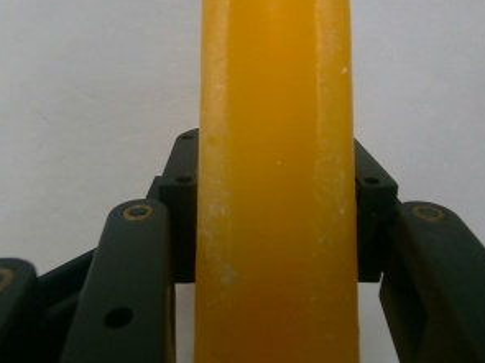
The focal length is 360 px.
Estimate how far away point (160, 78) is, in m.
0.14
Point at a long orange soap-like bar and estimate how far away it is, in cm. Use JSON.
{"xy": [277, 303], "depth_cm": 7.0}
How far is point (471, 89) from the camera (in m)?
0.15
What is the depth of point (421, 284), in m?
0.06
